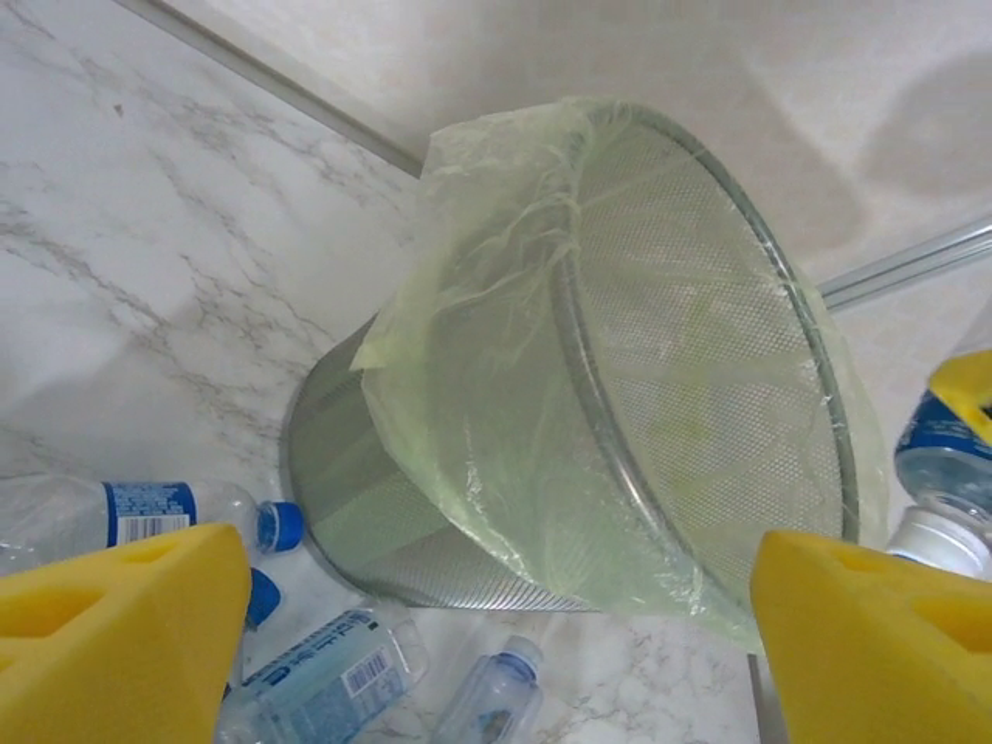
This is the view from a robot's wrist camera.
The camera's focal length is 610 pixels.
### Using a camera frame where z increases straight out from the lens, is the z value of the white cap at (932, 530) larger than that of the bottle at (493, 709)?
No.

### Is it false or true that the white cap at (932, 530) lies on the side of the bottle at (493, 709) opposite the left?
True.

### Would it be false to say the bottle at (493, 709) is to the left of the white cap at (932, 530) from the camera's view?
No.

